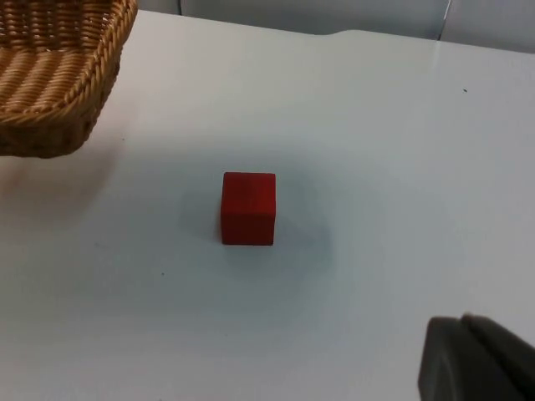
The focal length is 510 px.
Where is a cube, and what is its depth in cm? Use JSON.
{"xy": [248, 208], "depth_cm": 44.6}
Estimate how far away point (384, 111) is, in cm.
63.0
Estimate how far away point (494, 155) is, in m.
0.579
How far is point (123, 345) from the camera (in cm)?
40.8
